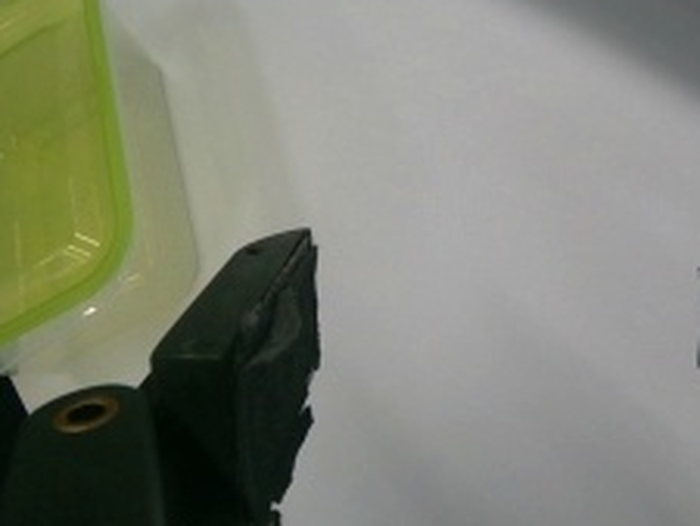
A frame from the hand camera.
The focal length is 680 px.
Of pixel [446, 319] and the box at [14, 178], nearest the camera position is pixel [446, 319].
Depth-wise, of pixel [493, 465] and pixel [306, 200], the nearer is pixel [493, 465].
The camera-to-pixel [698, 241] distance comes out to 18.5cm.
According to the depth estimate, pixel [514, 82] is 22.8cm from the camera.
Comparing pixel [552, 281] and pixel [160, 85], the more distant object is pixel [160, 85].
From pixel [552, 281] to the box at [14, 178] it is 19.3cm.
